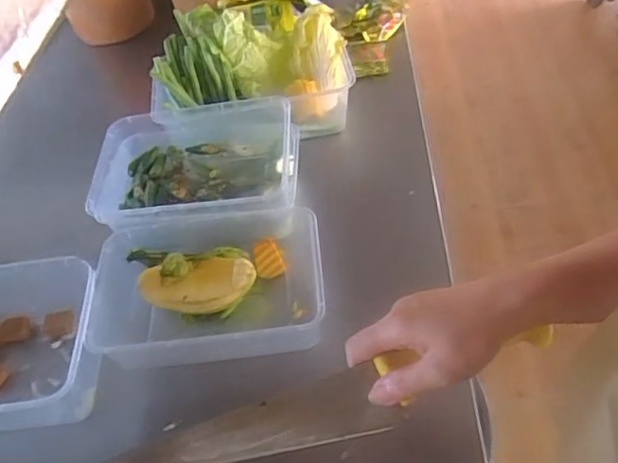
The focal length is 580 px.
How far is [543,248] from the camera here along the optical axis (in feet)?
5.993

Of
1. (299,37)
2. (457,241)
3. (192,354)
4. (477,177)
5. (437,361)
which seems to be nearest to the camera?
(437,361)

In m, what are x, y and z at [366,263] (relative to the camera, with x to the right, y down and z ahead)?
(0.093, 0.051, 0.945)

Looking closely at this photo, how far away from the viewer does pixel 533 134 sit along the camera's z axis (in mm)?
2235

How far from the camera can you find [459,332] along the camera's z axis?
0.394m

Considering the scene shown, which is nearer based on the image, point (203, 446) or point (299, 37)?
point (203, 446)

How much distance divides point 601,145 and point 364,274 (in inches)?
63.01

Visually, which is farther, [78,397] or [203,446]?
[78,397]

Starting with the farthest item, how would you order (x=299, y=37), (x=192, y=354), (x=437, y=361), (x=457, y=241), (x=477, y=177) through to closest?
(x=477, y=177)
(x=457, y=241)
(x=299, y=37)
(x=192, y=354)
(x=437, y=361)

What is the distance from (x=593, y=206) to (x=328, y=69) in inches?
56.36

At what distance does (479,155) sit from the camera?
214.4 centimetres

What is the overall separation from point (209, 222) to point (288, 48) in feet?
1.045

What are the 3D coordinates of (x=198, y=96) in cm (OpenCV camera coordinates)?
(-15.3, -18.7, 80.8)

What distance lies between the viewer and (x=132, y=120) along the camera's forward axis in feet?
2.353

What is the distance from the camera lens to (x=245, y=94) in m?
0.817

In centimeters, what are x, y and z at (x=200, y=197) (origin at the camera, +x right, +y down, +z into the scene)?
(-12.7, -4.0, 68.1)

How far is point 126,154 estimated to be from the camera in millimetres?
733

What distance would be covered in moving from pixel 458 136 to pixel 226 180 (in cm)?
169.0

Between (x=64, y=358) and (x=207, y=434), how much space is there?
0.241 meters

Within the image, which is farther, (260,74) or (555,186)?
(555,186)

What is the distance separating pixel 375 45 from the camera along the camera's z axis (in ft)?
2.980

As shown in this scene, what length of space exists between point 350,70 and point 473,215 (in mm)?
1238

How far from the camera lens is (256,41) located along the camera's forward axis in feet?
2.602
